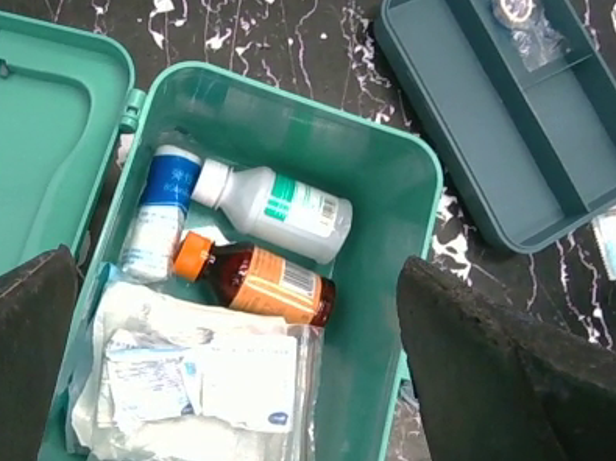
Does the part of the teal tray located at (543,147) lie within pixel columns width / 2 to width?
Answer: Yes.
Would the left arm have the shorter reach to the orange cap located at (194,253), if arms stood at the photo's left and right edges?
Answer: Yes.
